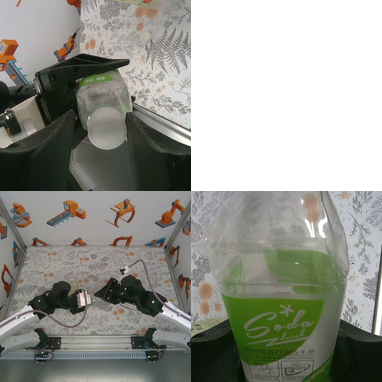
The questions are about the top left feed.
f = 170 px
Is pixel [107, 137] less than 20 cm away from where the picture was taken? yes
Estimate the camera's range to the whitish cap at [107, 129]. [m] 0.134 m, roughly.
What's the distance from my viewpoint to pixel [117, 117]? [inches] I'd estimate 5.3 in.
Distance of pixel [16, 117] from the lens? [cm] The camera is 16.2 cm from pixel [16, 117].
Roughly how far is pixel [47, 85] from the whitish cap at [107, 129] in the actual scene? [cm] roughly 9.0 cm
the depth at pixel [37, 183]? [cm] It's 6.8 cm away.
